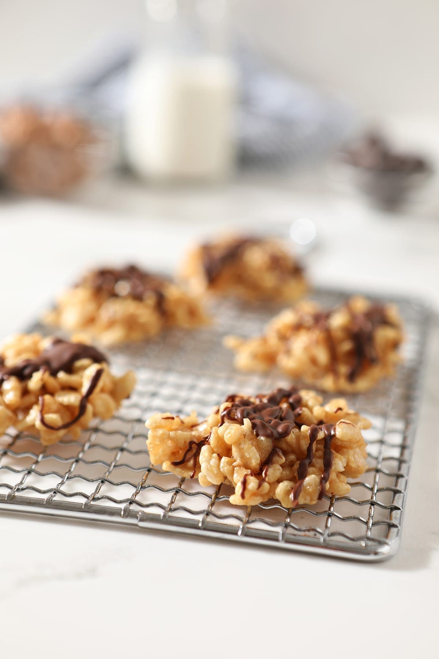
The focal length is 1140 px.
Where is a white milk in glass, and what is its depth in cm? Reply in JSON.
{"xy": [181, 116], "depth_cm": 72.4}
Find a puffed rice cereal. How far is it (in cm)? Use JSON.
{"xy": [266, 447], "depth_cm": 40.5}
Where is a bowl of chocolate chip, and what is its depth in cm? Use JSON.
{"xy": [385, 172], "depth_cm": 68.0}
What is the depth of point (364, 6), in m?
0.82
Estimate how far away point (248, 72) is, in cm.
81.7
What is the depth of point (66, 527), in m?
0.40
